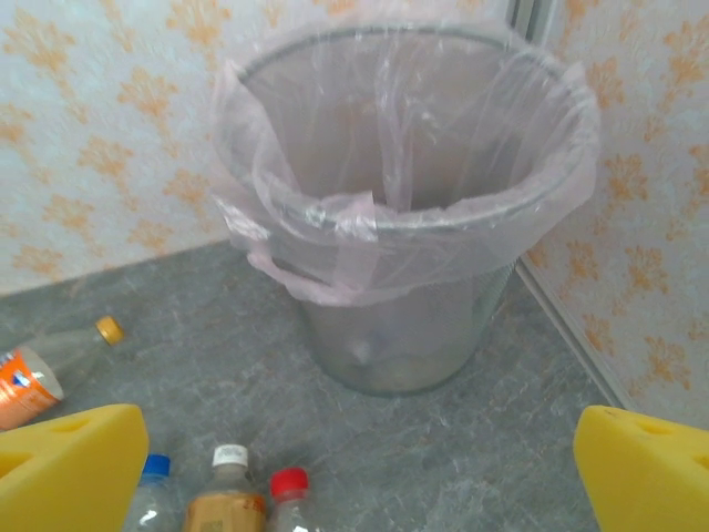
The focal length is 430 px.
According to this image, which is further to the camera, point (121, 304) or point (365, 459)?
point (121, 304)

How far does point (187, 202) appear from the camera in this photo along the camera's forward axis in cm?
55.7

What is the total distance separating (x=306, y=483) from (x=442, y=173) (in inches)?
13.09

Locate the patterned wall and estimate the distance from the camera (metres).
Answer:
(100,133), 0.464 metres

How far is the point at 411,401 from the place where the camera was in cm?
45.1

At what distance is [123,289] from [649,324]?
619 millimetres

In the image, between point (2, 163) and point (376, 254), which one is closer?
point (376, 254)

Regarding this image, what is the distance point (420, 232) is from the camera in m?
0.230

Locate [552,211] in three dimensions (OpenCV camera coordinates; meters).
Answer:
(0.111, -0.029, 0.247)

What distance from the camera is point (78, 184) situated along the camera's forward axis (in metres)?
0.498

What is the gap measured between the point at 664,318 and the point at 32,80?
25.57 inches

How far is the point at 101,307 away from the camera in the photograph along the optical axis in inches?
21.53

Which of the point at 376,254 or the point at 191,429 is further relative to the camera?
the point at 191,429

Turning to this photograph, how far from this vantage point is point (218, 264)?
0.585m

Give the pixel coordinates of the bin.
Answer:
[388,334]

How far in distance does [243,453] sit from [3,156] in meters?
0.397

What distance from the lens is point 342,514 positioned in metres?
0.386

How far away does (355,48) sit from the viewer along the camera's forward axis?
39.4 centimetres

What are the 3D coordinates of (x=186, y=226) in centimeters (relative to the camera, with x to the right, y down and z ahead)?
(-23.3, -4.8, 58.3)
